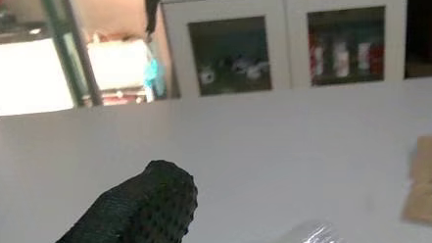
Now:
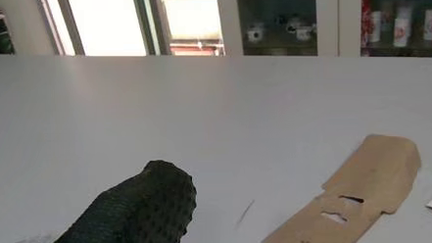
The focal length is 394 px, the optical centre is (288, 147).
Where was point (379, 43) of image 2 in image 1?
[323, 75]
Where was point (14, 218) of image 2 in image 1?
out of view
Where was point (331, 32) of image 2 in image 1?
[283, 69]
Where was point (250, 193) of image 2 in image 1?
[367, 198]
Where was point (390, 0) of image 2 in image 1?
[331, 38]
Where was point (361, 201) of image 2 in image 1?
out of view
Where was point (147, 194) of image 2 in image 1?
on the gripper
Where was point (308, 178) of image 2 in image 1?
[400, 180]
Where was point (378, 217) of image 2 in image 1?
out of view
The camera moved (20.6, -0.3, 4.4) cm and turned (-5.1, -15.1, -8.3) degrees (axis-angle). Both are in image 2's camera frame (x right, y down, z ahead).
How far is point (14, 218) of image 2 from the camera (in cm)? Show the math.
Match in image 1: out of view, so can't triangulate
Estimated depth ≈ 31.3 cm
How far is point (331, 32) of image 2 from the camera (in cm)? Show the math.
Match in image 1: (283, 69)
Lens distortion: small
Without the rotation = (283, 69) rotated by (5.1, 15.1, 8.3) degrees = (405, 36)
Shift in x = 405 - 331 = 74 px
Pixels from centre = 405 - 288 = 117 px
Depth = (focal length * move right - pixels from centre * move ahead) / shift = (394 * 20.6 - 117 * 4.4) / 74 = (8116.4 - 514.8) / 74 = 7601.6 / 74 = 102.7 cm
